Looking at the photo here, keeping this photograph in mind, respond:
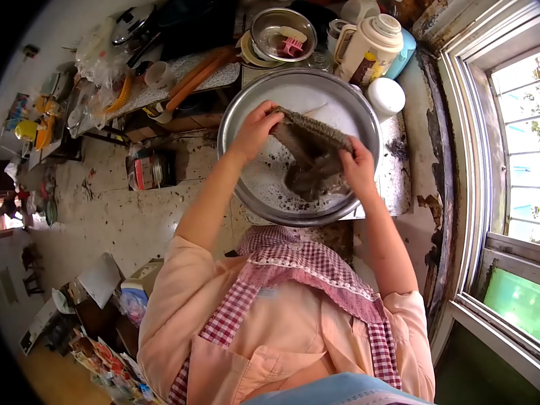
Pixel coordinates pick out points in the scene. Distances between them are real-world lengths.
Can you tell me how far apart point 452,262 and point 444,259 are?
39mm

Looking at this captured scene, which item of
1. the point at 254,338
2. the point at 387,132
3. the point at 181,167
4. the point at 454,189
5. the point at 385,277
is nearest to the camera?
the point at 254,338

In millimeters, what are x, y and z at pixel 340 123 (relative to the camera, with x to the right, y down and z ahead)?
(190, -222, 521)

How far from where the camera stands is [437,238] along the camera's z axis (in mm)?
444

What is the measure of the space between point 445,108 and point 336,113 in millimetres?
339

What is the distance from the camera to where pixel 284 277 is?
0.239 metres

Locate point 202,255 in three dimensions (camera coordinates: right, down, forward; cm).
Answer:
(-11.1, 8.5, 31.5)

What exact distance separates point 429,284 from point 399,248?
362mm

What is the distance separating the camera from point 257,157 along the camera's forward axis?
21.52 inches

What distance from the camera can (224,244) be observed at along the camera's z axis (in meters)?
1.431

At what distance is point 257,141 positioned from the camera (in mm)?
331

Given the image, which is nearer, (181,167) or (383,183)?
(383,183)

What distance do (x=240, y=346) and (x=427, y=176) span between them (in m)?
0.645

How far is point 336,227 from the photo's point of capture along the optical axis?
1.290 m

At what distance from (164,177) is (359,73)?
50.98 inches

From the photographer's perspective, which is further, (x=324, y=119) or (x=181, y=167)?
(x=181, y=167)

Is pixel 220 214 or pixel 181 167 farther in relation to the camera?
pixel 181 167

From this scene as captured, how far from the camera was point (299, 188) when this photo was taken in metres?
0.532

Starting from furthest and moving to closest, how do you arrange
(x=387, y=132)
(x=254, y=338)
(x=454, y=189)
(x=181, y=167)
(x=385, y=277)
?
(x=181, y=167), (x=387, y=132), (x=454, y=189), (x=385, y=277), (x=254, y=338)

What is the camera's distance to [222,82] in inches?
23.80

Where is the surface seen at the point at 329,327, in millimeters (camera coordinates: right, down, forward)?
(66, 148, 204)

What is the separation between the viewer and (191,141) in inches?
53.77

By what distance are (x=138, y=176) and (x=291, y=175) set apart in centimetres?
103.6
